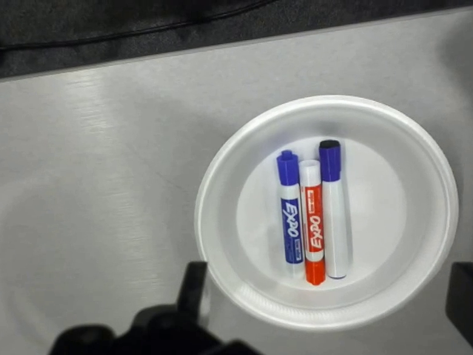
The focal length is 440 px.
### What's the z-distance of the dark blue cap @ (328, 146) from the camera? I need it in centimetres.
About 36.3 cm

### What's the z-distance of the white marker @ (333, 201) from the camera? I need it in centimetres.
About 38.2 cm

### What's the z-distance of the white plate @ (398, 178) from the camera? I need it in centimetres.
About 38.4 cm

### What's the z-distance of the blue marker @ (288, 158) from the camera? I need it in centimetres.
About 37.1 cm

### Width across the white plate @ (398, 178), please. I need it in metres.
About 0.222 m

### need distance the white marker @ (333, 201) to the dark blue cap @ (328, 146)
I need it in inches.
About 1.9 in

